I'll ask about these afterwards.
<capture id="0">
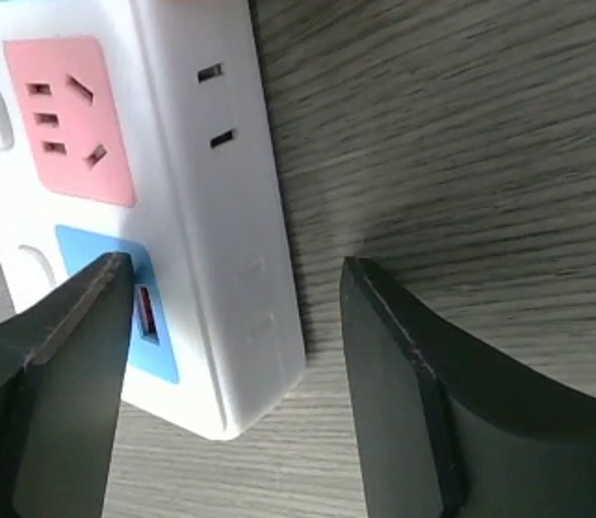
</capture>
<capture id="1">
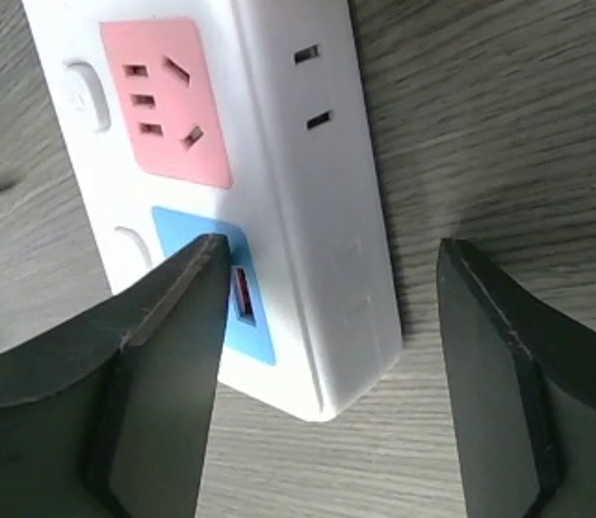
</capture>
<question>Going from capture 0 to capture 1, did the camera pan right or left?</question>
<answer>Left.</answer>
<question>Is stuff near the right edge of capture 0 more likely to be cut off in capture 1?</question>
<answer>Yes.</answer>
